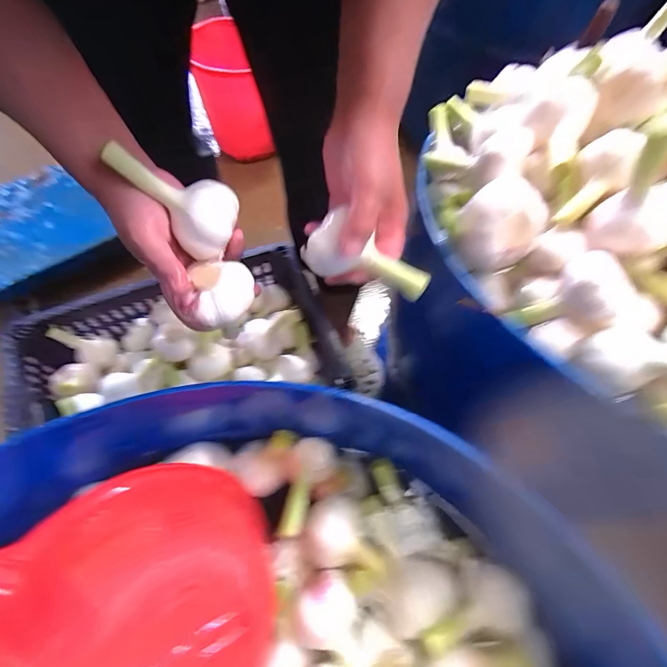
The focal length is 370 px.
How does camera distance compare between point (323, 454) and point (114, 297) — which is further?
point (114, 297)

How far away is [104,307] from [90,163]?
14.54 inches

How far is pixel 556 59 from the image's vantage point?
43.0cm

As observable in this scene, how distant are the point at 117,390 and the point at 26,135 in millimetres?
1404

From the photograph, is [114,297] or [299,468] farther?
[114,297]

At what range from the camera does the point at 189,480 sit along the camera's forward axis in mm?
319

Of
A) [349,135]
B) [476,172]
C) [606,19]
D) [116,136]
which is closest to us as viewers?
[349,135]

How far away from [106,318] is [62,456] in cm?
30.1

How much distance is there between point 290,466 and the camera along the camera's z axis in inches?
14.15

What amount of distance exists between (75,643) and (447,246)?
0.386 meters

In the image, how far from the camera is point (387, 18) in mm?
245

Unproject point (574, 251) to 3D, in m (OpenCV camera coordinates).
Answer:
(0.208, -0.071, 0.313)

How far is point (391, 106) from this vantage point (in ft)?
0.864

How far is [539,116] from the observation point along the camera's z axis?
0.340 meters

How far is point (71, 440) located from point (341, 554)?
11.32 inches

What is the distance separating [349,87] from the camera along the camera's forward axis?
276mm

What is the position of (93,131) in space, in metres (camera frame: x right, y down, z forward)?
(-0.189, -0.159, 0.289)

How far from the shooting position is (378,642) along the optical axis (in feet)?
0.974

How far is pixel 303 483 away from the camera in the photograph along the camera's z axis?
1.140 ft

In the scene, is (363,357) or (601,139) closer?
(601,139)

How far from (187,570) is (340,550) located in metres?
0.123

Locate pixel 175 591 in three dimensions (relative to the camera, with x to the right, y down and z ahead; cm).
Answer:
(-10.2, 16.7, 24.0)

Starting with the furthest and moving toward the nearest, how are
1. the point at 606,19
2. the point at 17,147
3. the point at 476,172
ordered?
the point at 17,147 → the point at 606,19 → the point at 476,172
